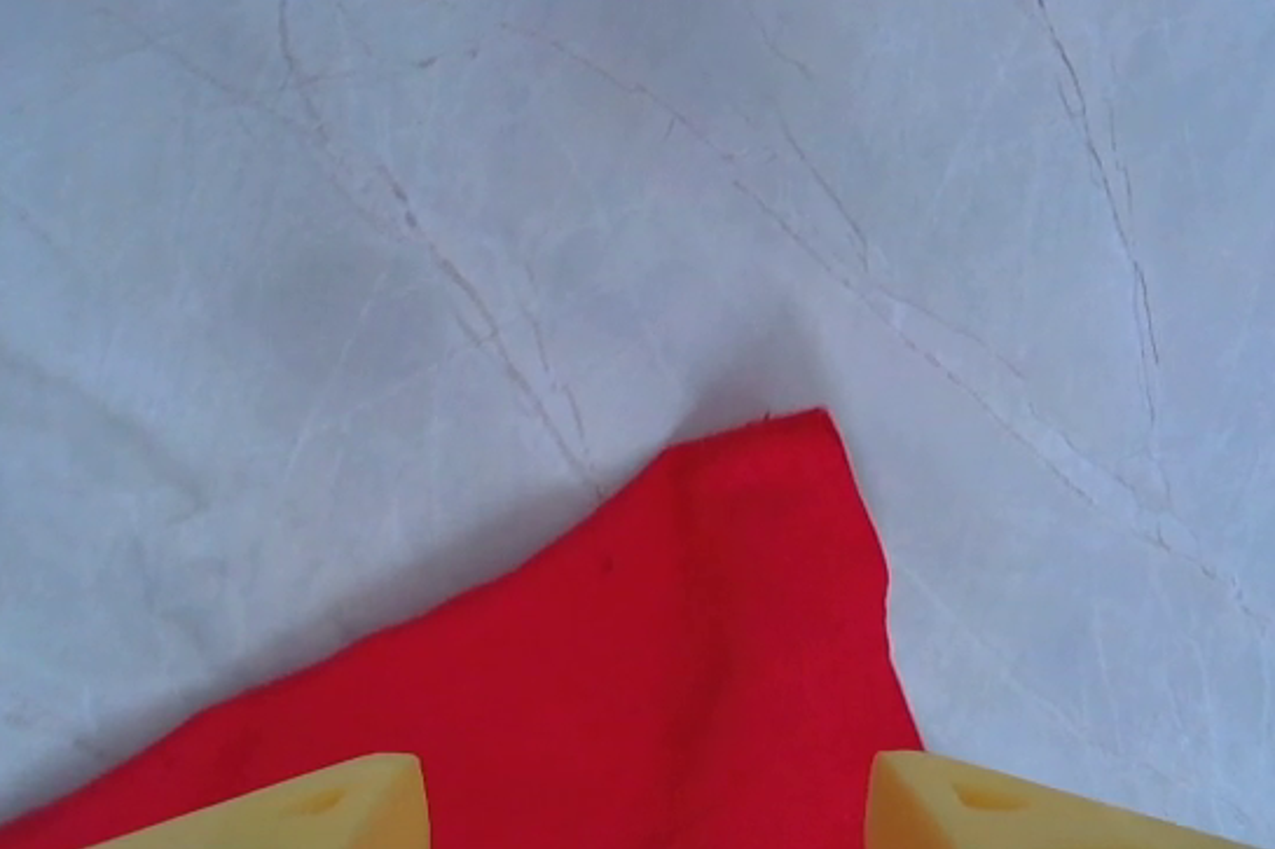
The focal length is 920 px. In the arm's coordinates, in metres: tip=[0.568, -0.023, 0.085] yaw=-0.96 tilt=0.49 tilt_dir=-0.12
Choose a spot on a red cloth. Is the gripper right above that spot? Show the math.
Red cloth: at (644, 721)
Spot straight below the gripper: (528, 652)
Gap right in the picture ≈ 0.019 m
Gap up in the picture ≈ -0.015 m
Picture right, in the arm's axes = (cos(yaw), sin(yaw)) = (cos(-0.96), sin(-0.96)) = (0.574, -0.819)
Picture up, in the arm's axes = (-sin(yaw), cos(yaw)) = (0.819, 0.574)
Move = gap right · picture right + gap up · picture up = 0.019 · (0.574, -0.819) + (-0.015) · (0.819, 0.574) = (-0.001, -0.024) m
New position = tip + move = (0.568, -0.023) + (-0.001, -0.024) = (0.567, -0.047) m
Length of the move = √((-0.001)² + (-0.024)²) = 0.024 m
Lined up (within 0.02 m)? 0.024 ≥ 0.02, so no
